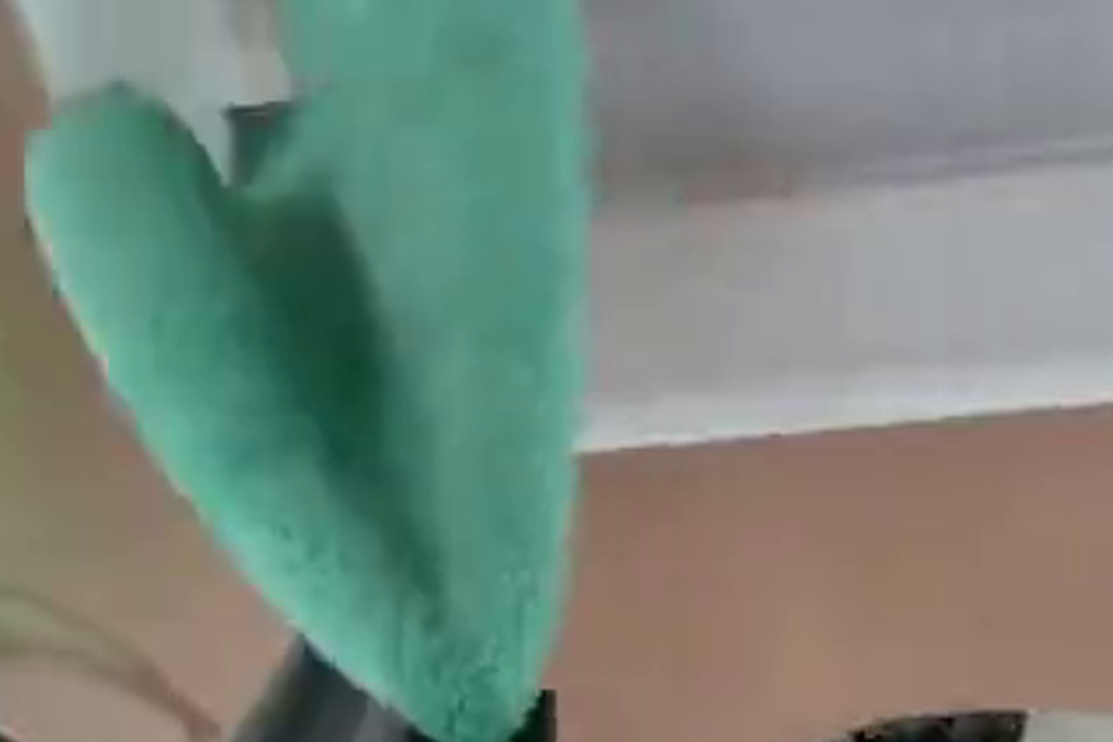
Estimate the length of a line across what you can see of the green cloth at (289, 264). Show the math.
True size ≈ 6.8 cm
Edges: (50, 264), (582, 264)
Apparent size = 582 - 50 = 532 px
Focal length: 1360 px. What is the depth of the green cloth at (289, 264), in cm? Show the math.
Depth = focal length × true size / apparent size = 1360 × 6.8 / 532 = 17.4 cm
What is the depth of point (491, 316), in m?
0.17
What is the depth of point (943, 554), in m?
0.52
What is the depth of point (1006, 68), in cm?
39.1
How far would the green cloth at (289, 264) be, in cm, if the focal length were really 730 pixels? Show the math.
Depth = focal length × true size / apparent size = 730 × 6.8 / 532 = 9.3 cm
